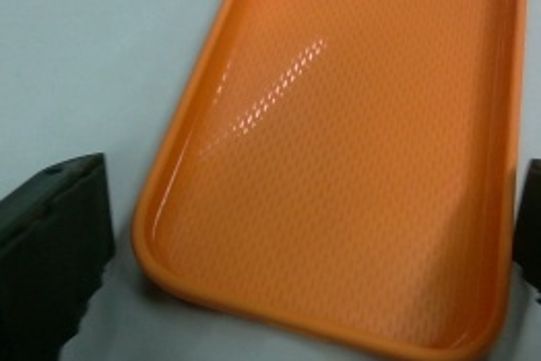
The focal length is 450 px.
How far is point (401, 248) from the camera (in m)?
0.097
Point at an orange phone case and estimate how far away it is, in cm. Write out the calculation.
Position in the image: (323, 217)
Opposite edges: (172, 122), (514, 142)
Apparent size = sqrt((514 - 172)^2 + (142 - 122)^2) = 343 px
Actual size ≈ 8.0 cm
Distance = focal length * actual size / apparent size = 450 * 8.0 / 343 = 10.5 cm
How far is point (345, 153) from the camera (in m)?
0.106
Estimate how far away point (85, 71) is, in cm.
11.9
